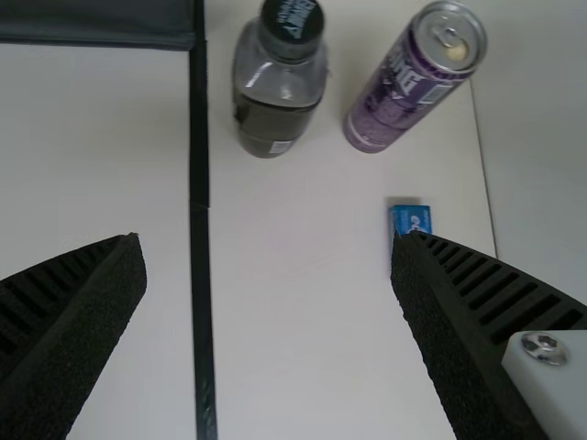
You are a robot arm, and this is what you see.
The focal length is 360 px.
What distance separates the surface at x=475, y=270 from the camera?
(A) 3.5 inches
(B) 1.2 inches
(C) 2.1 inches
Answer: (A) 3.5 inches
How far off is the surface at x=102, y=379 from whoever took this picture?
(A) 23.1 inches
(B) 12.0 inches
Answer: (B) 12.0 inches
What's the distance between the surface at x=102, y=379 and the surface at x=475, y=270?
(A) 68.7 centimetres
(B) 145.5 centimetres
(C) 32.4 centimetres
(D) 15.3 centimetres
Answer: (C) 32.4 centimetres
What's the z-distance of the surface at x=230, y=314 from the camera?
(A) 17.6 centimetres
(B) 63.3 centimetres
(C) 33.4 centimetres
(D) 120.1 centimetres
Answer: (C) 33.4 centimetres
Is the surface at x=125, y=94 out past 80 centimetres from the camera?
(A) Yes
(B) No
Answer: (B) No
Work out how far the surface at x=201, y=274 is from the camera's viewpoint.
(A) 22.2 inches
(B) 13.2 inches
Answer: (B) 13.2 inches
